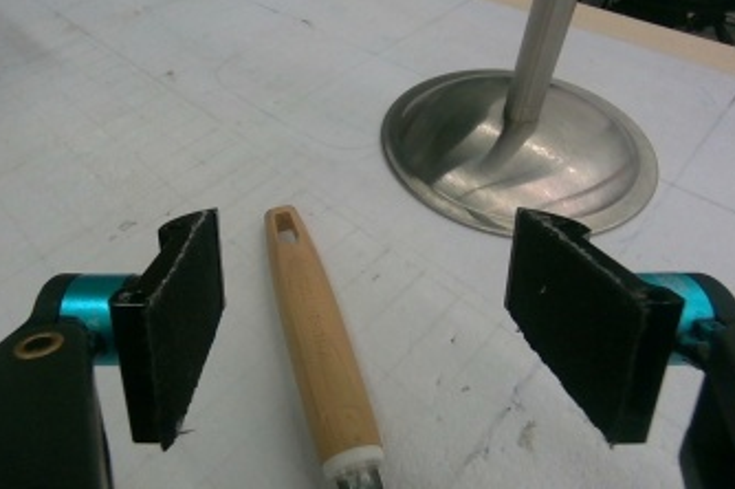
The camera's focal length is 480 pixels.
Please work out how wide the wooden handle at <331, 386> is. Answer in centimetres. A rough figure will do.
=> ~2 centimetres.
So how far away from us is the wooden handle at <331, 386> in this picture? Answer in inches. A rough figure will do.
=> ~6 inches.
